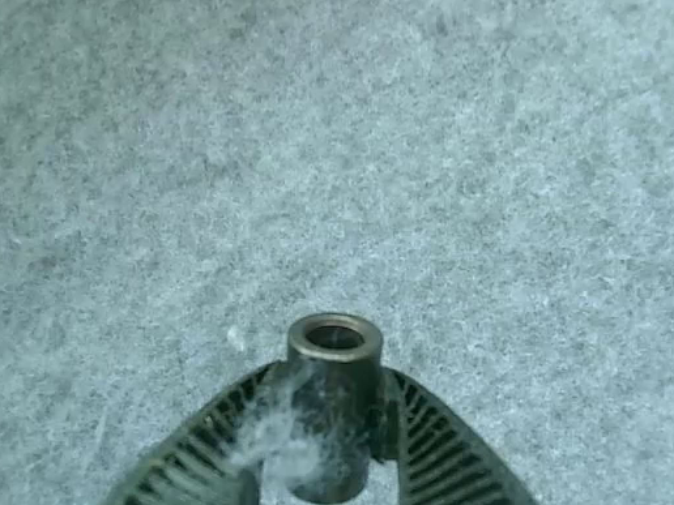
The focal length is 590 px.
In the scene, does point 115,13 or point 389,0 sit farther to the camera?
point 115,13

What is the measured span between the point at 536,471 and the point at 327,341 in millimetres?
89

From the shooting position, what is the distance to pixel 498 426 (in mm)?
175

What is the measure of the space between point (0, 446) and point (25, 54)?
0.503 ft

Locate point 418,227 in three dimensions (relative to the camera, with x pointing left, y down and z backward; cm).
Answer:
(-2.7, -0.8, -19.6)

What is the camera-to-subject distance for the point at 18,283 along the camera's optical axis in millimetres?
221

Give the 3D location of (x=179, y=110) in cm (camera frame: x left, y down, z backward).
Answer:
(5.9, -5.3, -22.6)

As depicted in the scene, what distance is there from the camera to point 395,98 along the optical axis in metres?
0.210

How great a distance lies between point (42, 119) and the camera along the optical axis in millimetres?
237

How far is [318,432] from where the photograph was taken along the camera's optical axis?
0.108m

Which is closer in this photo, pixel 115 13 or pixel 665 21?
pixel 665 21

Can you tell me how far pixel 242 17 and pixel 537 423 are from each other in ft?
0.592

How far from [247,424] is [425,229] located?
0.109m

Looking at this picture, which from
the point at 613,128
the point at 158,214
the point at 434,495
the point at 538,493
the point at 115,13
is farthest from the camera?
the point at 115,13

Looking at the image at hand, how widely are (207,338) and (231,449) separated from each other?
106 mm

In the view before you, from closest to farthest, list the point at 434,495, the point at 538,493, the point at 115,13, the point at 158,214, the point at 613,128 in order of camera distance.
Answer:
the point at 434,495, the point at 538,493, the point at 613,128, the point at 158,214, the point at 115,13

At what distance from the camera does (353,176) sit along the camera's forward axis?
0.673 ft

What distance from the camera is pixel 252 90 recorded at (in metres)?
0.222

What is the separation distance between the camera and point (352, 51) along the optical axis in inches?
8.58

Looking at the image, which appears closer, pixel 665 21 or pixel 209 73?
pixel 665 21

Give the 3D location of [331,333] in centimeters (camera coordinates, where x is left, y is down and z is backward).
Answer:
(0.1, 1.7, -12.3)

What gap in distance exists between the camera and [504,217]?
0.627 ft

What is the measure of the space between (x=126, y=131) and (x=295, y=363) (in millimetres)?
153
